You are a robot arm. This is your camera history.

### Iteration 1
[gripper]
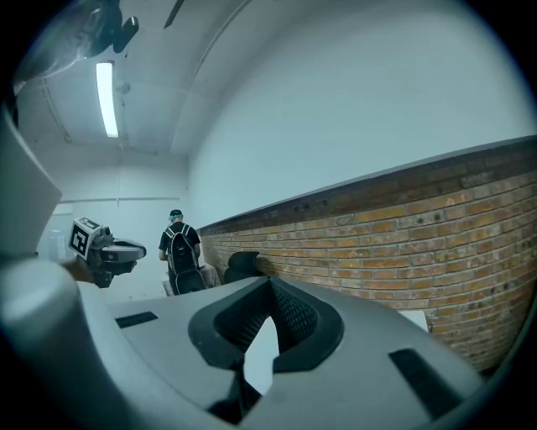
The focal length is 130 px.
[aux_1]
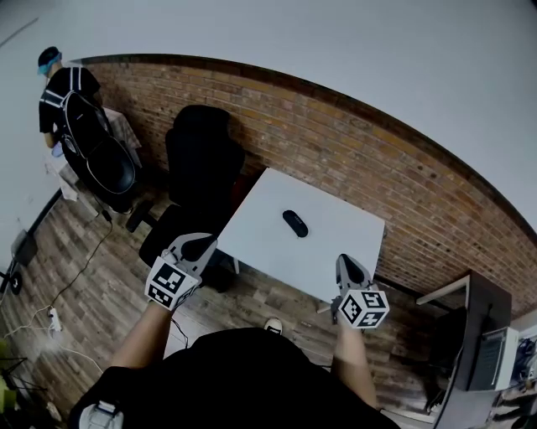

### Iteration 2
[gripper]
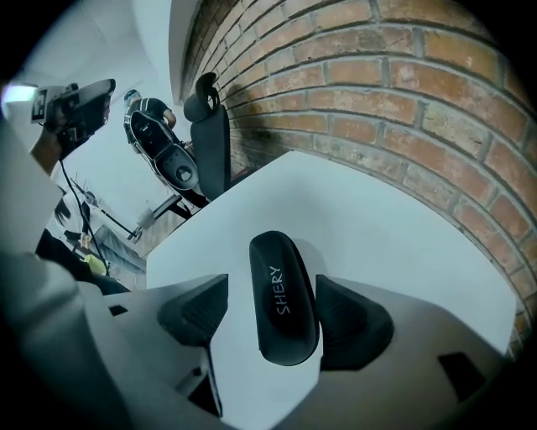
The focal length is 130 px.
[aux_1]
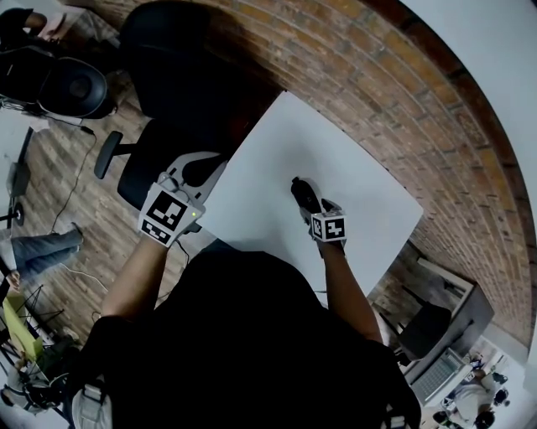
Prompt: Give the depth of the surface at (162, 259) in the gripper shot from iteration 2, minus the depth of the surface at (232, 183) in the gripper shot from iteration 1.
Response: -33.0 inches.

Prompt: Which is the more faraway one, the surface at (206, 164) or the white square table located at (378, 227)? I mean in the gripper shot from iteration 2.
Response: The surface at (206, 164).

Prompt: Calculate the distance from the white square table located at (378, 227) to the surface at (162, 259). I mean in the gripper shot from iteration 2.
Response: Approximately 19.1 inches.

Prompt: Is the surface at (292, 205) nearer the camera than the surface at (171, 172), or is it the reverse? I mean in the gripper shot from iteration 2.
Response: The surface at (292, 205).

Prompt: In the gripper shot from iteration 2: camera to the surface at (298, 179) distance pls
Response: Approximately 12.2 inches.

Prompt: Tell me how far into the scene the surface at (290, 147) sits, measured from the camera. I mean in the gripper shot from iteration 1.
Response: Approximately 25.5 inches.

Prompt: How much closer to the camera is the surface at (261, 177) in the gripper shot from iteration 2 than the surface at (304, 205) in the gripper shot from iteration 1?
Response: 16.3 inches.

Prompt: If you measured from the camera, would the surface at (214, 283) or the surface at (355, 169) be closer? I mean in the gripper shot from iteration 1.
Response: The surface at (355, 169).

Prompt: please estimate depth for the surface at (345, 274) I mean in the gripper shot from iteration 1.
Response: Approximately 23.8 inches.

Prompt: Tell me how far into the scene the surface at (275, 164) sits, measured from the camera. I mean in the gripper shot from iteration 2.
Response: Approximately 15.2 inches.

